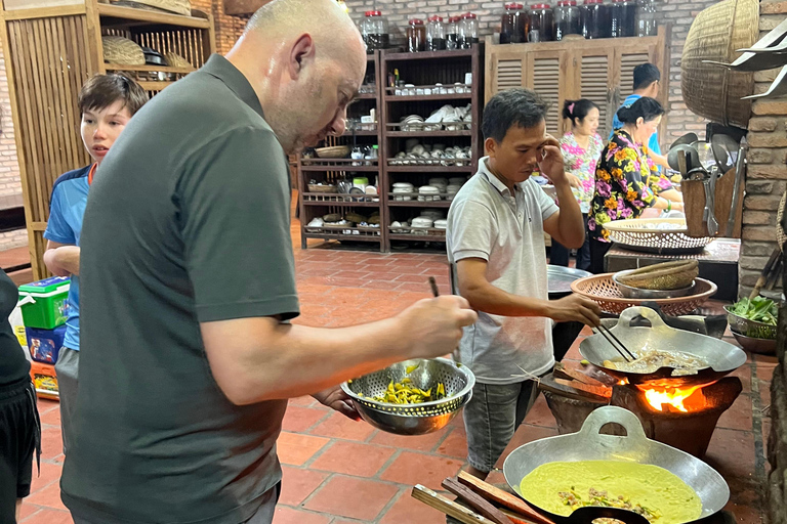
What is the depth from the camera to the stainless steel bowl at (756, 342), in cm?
250.2
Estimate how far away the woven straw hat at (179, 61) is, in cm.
460.5
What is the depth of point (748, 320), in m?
2.553
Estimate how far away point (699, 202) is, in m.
2.660
